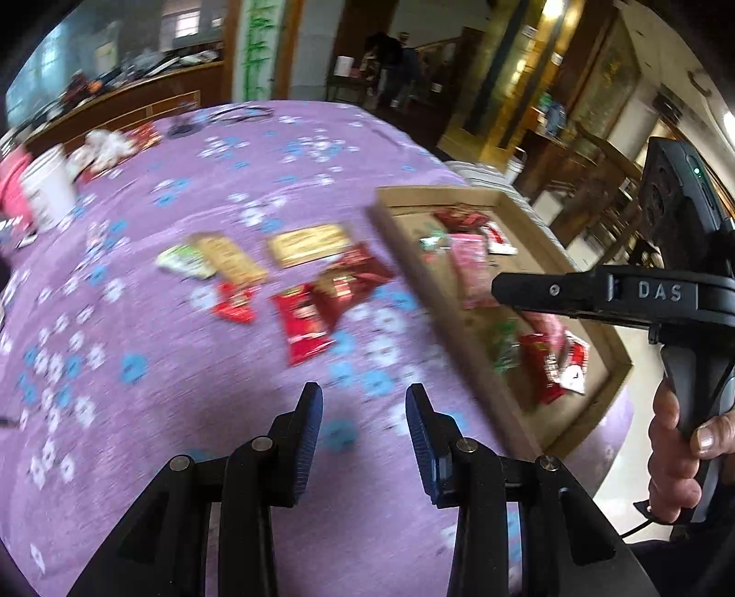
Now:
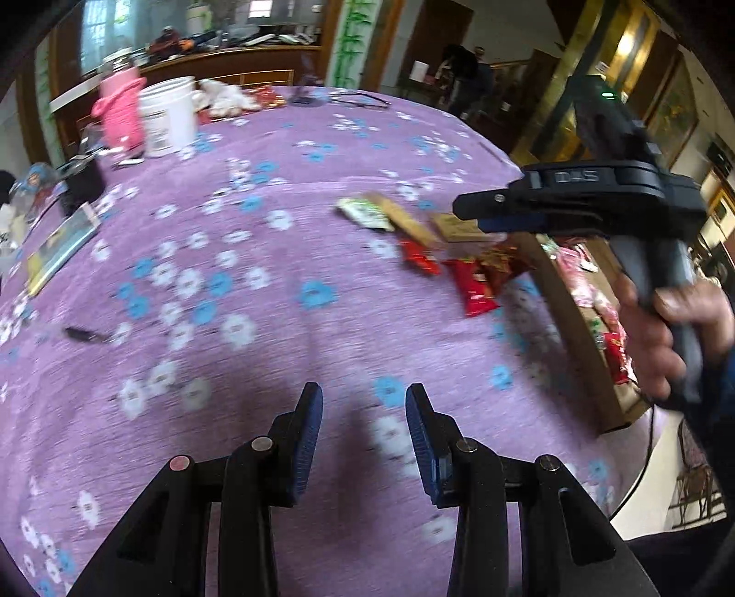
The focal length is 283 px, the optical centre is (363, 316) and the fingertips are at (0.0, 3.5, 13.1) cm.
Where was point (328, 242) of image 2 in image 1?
[149, 305]
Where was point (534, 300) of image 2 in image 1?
[407, 316]
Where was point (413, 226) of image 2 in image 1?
[228, 265]
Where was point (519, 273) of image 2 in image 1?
[372, 289]
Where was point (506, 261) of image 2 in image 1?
[344, 281]
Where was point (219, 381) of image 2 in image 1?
[78, 456]
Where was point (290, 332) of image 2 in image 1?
[115, 409]
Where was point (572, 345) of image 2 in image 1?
[467, 366]
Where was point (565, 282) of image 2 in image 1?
[457, 281]
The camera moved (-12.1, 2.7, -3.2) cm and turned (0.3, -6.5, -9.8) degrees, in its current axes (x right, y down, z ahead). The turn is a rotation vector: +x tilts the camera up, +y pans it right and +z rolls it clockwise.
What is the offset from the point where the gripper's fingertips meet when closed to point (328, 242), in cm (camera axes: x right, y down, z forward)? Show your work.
Same point in image 1: (149, 305)
Lens distortion: too large to triangulate
Depth by eye: about 23.8 cm
Right of the camera: about -3.0 cm
Down from the camera: about -6.5 cm
From the fingertips = (right, down, depth) - fingertips = (-3.0, -6.5, 23.8) - (0.0, 3.5, 13.1) = (-3.0, -10.0, 10.7) cm
Between the fingers? no
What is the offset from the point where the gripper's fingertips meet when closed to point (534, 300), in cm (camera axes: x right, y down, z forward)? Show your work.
Same point in image 1: (407, 316)
Lens distortion: too large to triangulate
Depth by eye: about 26.4 cm
Right of the camera: about 18.5 cm
Down from the camera: about -1.8 cm
From the fingertips = (right, down, depth) - fingertips = (18.5, -1.8, 26.4) - (0.0, 3.5, 13.1) = (18.5, -5.3, 13.3) cm
Between the fingers? no
